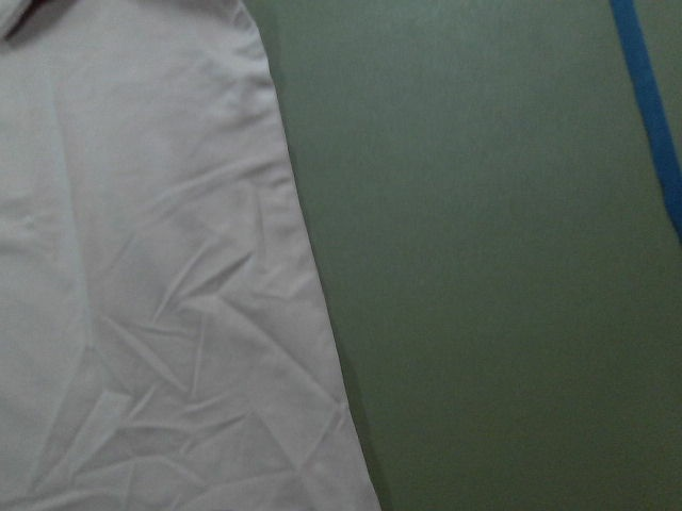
Input: Range to point column 627, row 440?
Output: Approximately 18.7 centimeters
Input: depth check: point column 303, row 67 vs point column 321, row 386, which is farther
Output: Point column 303, row 67
Input: Find the distance between point column 565, row 388 and the camera.
Output: Approximately 19.5 centimeters
Input: What's the distance from my viewpoint to point column 394, row 167?
Output: Approximately 22.4 centimeters
Input: What's the z-distance of point column 348, row 270 from the camera?
Output: Approximately 21.6 centimeters
Input: How far apart are point column 627, row 440 and point column 303, row 67 in real space, point to point?
Output: Approximately 21.3 centimeters
Input: Give the depth of point column 570, row 127 relative to the camera.
Output: Approximately 21.6 centimeters
